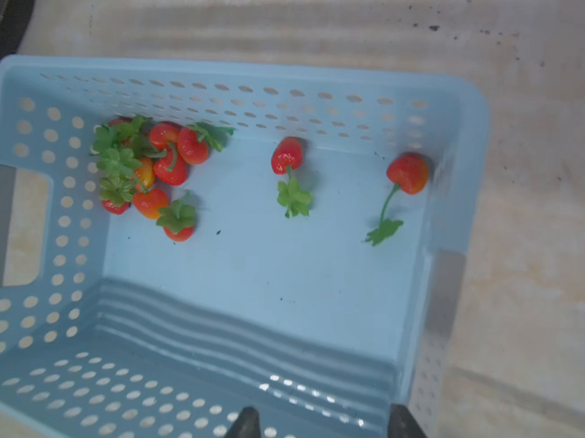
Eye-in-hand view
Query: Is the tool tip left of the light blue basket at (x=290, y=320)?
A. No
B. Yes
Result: A.
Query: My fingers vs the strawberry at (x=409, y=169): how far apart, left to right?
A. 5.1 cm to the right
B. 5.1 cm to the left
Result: A.
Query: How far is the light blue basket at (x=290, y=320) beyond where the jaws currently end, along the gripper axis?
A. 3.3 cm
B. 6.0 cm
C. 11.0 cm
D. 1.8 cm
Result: C.
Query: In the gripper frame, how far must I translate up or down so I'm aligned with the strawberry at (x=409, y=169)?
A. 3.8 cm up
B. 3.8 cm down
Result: A.
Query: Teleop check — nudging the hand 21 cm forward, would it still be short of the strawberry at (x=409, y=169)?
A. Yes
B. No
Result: B.
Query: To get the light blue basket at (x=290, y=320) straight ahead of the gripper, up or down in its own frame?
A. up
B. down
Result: B.
